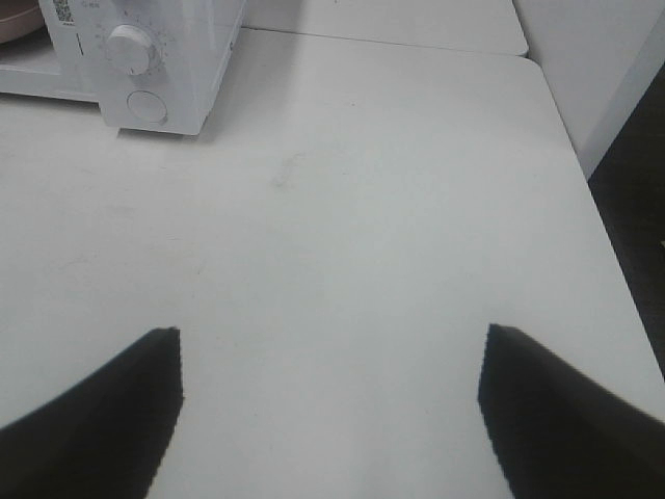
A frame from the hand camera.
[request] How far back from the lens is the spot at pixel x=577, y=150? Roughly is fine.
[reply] 56 cm
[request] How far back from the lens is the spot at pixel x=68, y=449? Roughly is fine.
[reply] 7 cm
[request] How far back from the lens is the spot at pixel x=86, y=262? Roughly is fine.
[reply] 41 cm
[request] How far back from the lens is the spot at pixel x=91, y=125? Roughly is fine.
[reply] 52 cm
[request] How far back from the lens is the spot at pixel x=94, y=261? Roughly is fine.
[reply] 41 cm
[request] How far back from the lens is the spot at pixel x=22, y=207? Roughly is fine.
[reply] 44 cm
